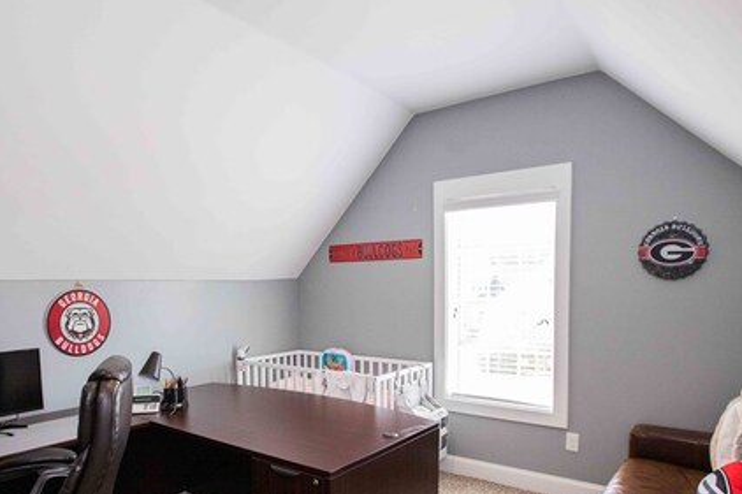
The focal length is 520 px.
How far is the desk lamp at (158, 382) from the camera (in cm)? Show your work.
Edges: (158, 351), (158, 412)
Physical size ≈ 36.1 cm
Size in pixels = 412 − 351 = 61 px
Distance from the camera = focal length × physical size / size in pixels = 520 × 36.1 / 61 = 307.7 cm
